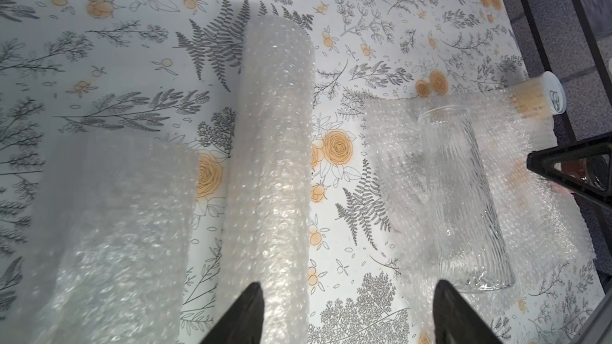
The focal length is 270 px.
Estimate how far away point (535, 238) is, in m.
0.462
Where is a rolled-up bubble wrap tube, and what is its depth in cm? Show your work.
Location: (273, 150)
Opposite edges: (227, 197), (308, 199)
Span in pixels = sqrt((308 - 227)^2 + (199 - 197)^2) = 81 px
Actual span ≈ 6.5 cm
Depth = focal length * actual span / span in pixels = 270 * 6.5 / 81 = 21.7 cm
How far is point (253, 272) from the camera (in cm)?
19.8
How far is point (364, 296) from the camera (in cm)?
29.7
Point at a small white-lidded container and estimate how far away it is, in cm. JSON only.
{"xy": [553, 97], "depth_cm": 48.2}
